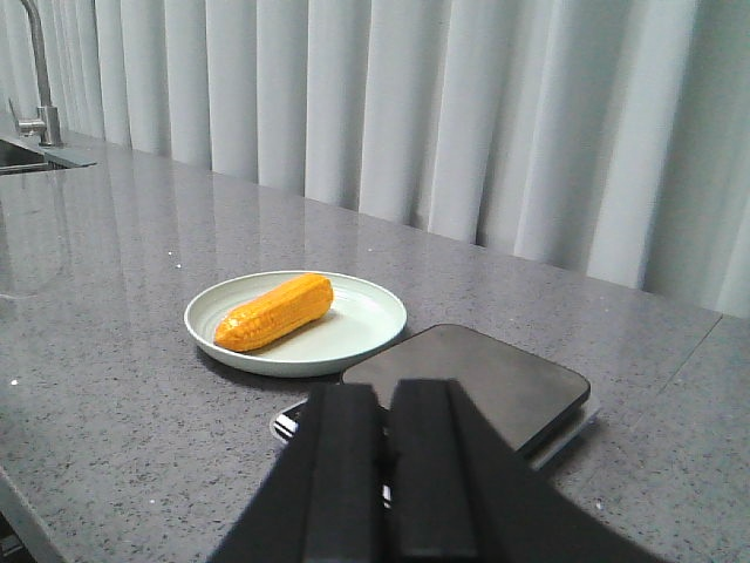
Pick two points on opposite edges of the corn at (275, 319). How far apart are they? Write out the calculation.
Physical span: about 4.3 cm
Endpoints: (263, 294), (284, 335)
Span in the image = sqrt((284 - 263)^2 + (335 - 294)^2) = 46 px
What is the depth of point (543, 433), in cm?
36.9
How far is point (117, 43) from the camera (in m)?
1.28
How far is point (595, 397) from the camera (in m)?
0.48
